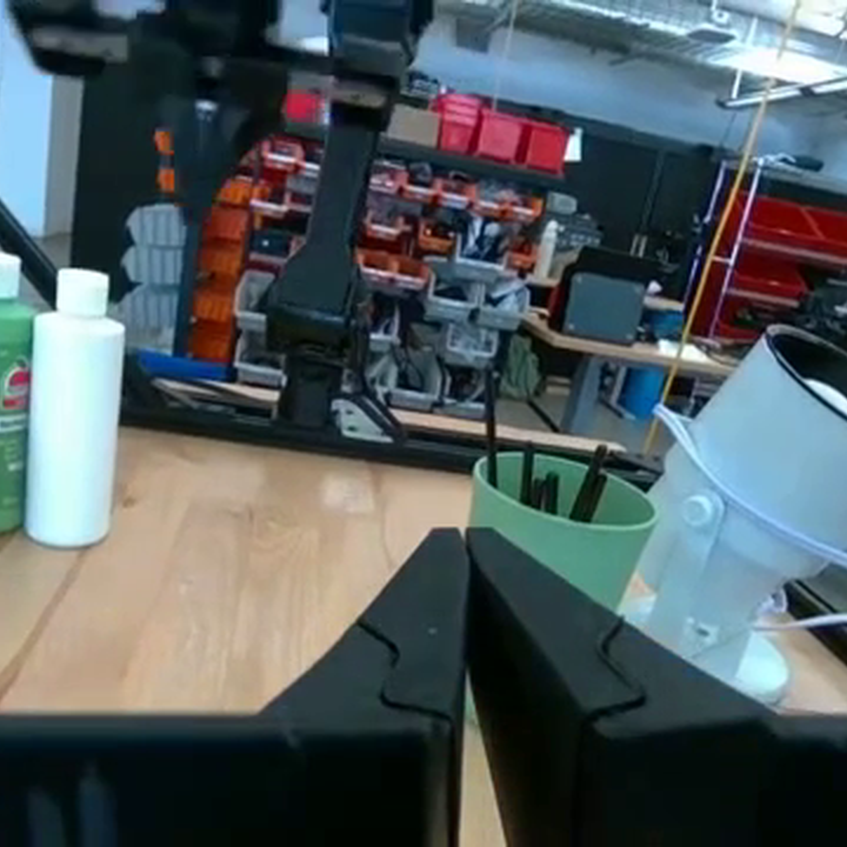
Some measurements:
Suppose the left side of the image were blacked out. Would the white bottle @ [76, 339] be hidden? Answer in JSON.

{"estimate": "yes"}

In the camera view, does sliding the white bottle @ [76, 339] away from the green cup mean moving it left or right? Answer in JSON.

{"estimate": "left"}

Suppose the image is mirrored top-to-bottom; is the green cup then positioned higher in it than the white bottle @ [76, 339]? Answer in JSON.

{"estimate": "yes"}

